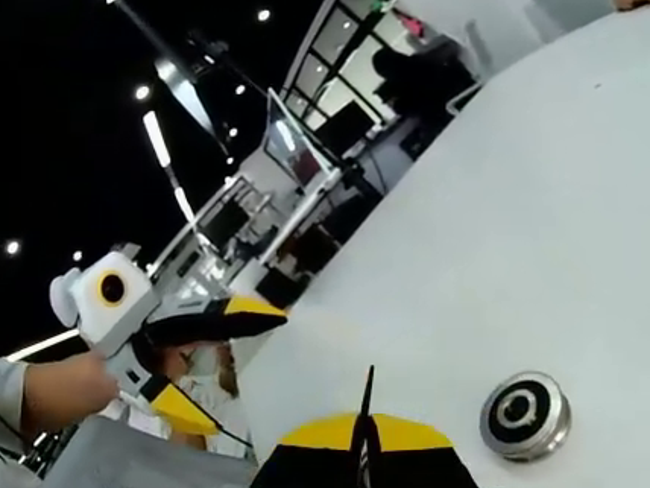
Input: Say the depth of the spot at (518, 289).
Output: I'd say 0.188 m.
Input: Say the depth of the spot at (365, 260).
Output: I'd say 0.485 m.
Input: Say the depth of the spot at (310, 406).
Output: I'd say 0.283 m.
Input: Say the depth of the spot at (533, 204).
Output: I'd say 0.241 m.
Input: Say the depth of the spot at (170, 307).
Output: I'd say 0.243 m.
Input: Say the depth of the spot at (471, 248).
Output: I'd say 0.276 m.
